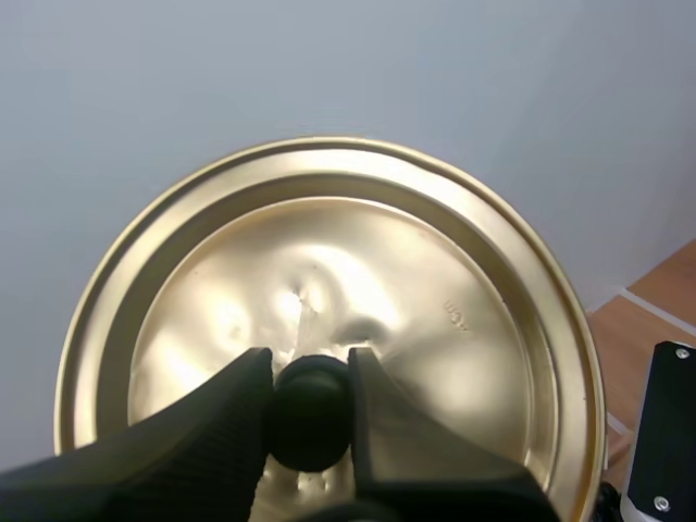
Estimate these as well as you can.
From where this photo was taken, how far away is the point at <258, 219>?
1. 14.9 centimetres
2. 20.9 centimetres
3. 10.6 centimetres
1.

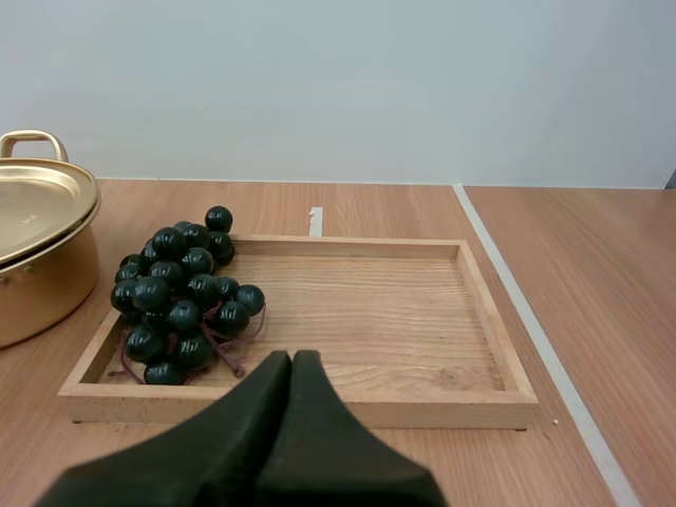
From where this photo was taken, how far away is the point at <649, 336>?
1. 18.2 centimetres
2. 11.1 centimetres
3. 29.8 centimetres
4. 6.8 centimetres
3.

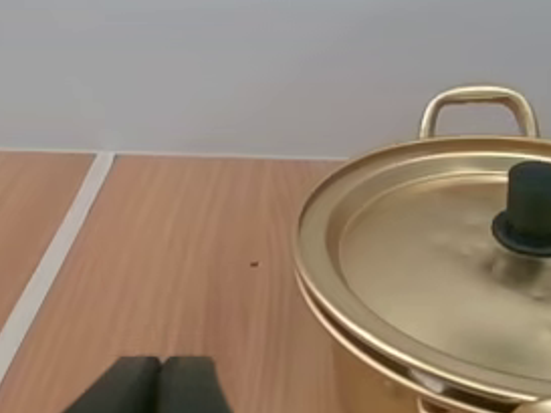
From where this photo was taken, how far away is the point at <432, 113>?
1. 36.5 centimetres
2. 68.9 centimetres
1.

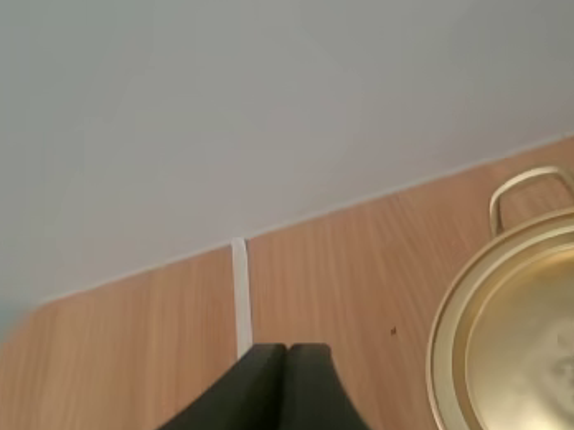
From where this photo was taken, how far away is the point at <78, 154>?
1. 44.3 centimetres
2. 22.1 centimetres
1.

